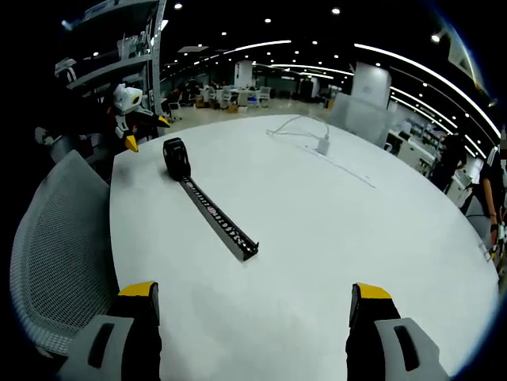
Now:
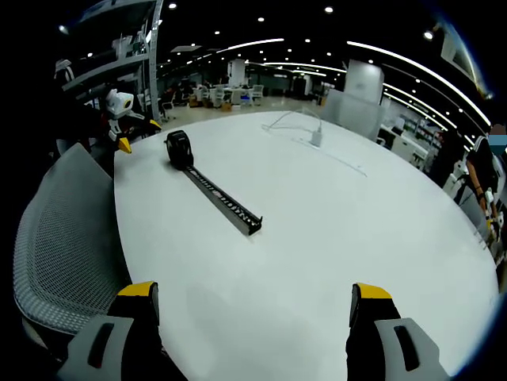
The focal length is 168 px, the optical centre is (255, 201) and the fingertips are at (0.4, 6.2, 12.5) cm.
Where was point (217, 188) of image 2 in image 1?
[213, 204]
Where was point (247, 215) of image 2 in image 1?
[243, 238]
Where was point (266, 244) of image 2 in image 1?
[262, 268]
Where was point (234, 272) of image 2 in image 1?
[230, 289]
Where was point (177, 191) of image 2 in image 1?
[171, 203]
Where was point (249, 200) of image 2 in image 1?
[247, 219]
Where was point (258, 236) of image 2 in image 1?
[254, 262]
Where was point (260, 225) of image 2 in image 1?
[256, 250]
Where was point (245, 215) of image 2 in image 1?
[241, 238]
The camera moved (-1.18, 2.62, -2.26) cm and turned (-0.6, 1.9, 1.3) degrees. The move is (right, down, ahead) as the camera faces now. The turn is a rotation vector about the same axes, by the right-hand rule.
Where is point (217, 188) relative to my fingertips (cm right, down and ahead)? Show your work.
In image 1: (213, 204)
Lens distortion: small
Without the rotation = (213, 204) rotated by (0.6, -1.9, -1.3) degrees = (207, 203)
Parallax in y = 203 - 188 = 15 px
Pixels from centre = 203 - 201 = 2 px
Depth = (focal length * move down - pixels from centre * move ahead) / parallax = (168 * 2.62 - 2 * (-2.26)) / 15 = (440.16 - (-4.52)) / 15 = 444.68 / 15 = 29.6 cm
Right of the camera = (x - centre x) * depth / focal length = (217 - 255) * 29.6 / 168 = -6.7 cm
Down from the camera = (y - centre y) * depth / focal length = (188 - 201) * 29.6 / 168 = -2.3 cm
Offset = (right, down, depth) - fingertips = (-6.7, -2.3, 29.6) - (0.4, 6.2, 12.5) = (-7.1, -8.5, 17.1) cm
Would the fingertips close on that exact spot? no
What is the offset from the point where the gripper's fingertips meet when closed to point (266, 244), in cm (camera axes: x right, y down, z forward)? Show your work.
In image 1: (262, 268)
Lens distortion: too large to triangulate
Depth ≈ 22.4 cm
Right of the camera ≈ 1.6 cm
Down from the camera ≈ 5.9 cm
Offset = (right, down, depth) - fingertips = (1.6, 5.9, 22.4) - (0.4, 6.2, 12.5) = (1.2, -0.3, 9.9) cm
Would the fingertips close on that exact spot? no
